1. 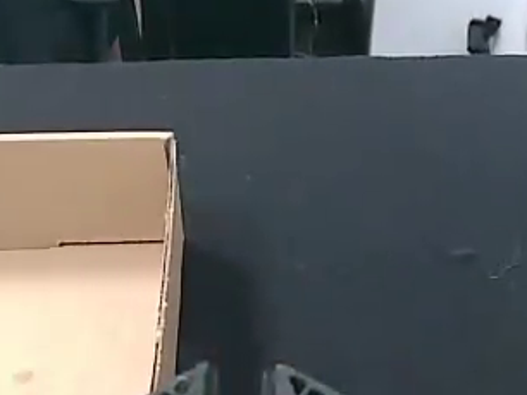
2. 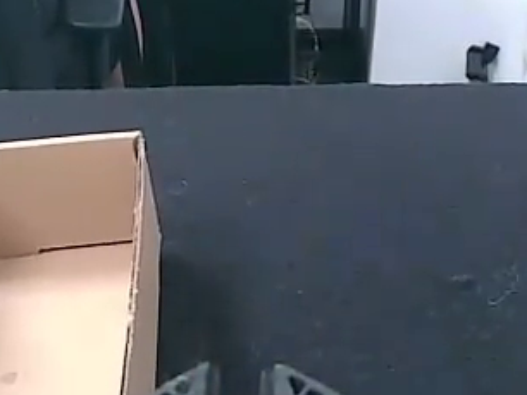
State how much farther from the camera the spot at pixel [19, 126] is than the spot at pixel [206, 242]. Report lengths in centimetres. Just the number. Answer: 9.5
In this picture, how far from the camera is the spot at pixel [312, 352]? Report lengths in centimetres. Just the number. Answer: 28.4
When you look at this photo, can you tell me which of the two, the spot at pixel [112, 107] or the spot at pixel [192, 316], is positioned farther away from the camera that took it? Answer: spot at pixel [112, 107]
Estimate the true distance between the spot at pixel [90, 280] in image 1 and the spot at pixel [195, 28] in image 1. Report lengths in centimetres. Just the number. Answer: 141.7
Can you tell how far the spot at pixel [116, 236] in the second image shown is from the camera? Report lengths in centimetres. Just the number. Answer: 35.0
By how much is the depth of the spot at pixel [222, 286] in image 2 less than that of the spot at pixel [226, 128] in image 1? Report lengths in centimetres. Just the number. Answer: 7.2
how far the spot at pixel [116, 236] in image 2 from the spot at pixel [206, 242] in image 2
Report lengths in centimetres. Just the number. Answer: 4.2
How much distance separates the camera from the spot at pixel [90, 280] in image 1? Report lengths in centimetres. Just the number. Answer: 31.5
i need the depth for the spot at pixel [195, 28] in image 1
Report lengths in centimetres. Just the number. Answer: 167.5
